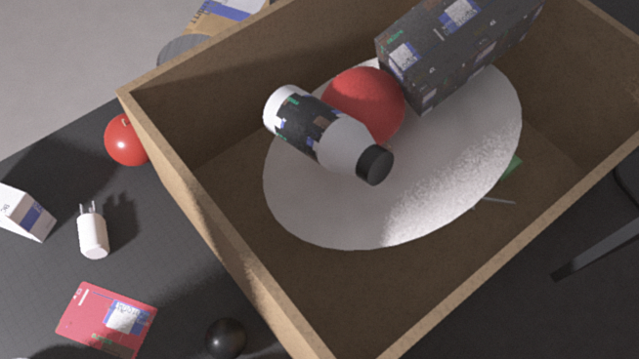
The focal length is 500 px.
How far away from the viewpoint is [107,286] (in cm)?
50.1

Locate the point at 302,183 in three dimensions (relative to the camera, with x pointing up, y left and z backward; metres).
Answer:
(-0.004, 0.017, -0.485)

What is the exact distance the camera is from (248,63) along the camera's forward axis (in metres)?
0.49

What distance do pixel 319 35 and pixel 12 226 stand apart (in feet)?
1.23

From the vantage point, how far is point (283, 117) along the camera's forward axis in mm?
413

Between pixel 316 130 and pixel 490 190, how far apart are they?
268 millimetres

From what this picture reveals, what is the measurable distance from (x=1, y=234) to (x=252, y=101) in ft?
1.00

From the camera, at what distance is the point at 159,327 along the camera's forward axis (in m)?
0.48

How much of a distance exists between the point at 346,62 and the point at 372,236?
284 millimetres

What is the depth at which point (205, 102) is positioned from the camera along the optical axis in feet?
1.59

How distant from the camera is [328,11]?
20.14 inches

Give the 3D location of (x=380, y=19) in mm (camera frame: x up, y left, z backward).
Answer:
(190, -72, -593)

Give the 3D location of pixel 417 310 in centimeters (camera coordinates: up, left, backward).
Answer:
(-13.2, -9.8, -50.1)

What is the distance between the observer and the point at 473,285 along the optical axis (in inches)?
13.51

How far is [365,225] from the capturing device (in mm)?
417

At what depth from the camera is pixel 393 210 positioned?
420 millimetres
